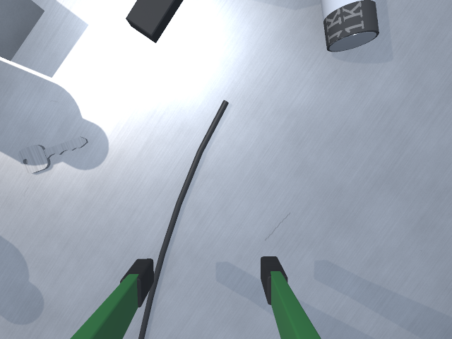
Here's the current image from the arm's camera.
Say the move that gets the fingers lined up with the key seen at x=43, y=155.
left: 126 mm; up: 66 mm
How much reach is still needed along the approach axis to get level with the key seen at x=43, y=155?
approximately 50 mm
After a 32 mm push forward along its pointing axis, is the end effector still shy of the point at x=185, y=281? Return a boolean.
true
